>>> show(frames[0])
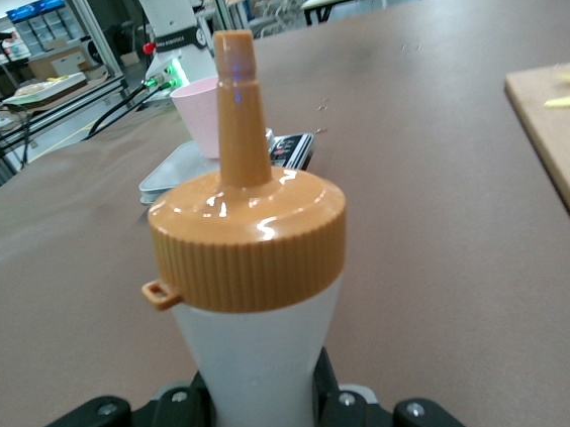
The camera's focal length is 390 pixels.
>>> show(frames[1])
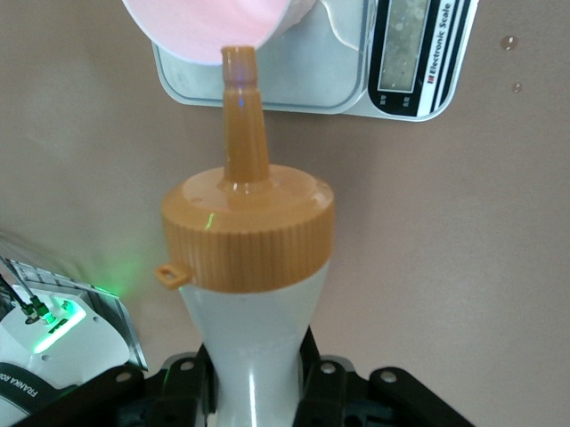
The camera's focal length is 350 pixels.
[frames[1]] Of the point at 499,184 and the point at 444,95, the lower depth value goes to the point at 444,95.
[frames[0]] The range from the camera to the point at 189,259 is 86 mm.
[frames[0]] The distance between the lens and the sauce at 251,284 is 85 mm.
